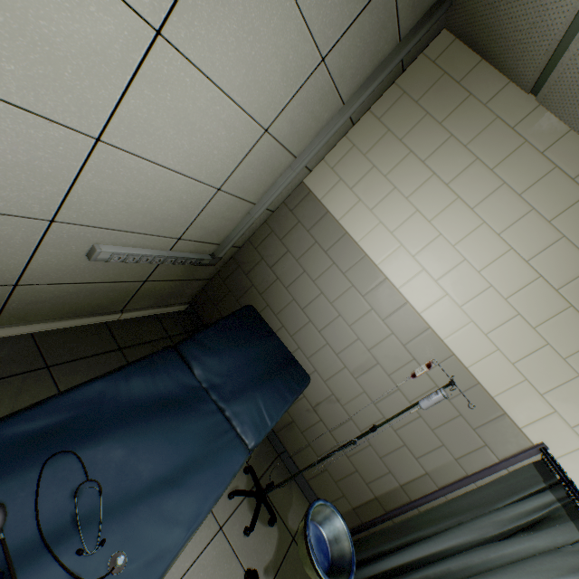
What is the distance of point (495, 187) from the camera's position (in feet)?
6.57

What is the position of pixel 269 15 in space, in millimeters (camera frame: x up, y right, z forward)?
(1196, -89, 1266)

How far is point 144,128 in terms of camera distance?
4.34 feet

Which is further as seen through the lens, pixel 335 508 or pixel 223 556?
pixel 223 556

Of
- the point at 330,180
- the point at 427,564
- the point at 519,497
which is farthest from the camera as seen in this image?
the point at 330,180

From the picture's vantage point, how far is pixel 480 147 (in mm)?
2025

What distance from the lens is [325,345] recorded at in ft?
8.42

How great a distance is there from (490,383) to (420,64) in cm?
239

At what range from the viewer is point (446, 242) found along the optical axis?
2139mm

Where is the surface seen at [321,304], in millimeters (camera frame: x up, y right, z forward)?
(-132, 284, 2562)

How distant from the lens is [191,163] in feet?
5.42

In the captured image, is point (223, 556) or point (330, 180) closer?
point (223, 556)

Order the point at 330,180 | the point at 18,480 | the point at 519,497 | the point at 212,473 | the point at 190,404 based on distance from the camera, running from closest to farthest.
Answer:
the point at 18,480, the point at 212,473, the point at 190,404, the point at 519,497, the point at 330,180

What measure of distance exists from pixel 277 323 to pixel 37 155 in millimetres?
2021

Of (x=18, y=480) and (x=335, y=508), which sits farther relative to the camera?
(x=335, y=508)

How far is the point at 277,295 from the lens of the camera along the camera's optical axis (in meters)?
2.74

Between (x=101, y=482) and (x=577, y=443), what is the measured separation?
2701mm

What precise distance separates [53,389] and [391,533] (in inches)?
97.1

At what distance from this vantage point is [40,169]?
120 centimetres

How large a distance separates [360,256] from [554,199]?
1.28 m

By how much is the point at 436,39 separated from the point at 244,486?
3694mm

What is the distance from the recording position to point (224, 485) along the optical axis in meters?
1.32

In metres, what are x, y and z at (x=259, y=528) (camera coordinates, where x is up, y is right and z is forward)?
(-1.80, -0.23, 2.18)
